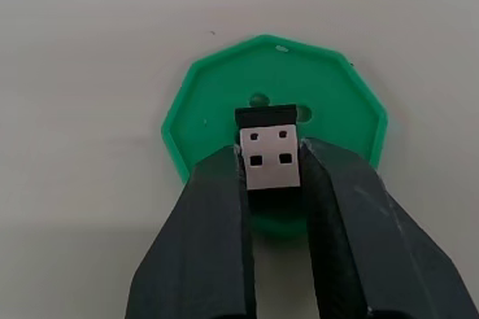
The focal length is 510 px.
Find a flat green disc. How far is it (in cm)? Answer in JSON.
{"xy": [196, 122], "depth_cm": 11.5}
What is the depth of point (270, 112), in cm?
10.6
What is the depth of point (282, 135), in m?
0.103
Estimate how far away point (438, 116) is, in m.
0.120
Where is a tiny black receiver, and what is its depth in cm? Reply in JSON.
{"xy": [270, 151], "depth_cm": 10.1}
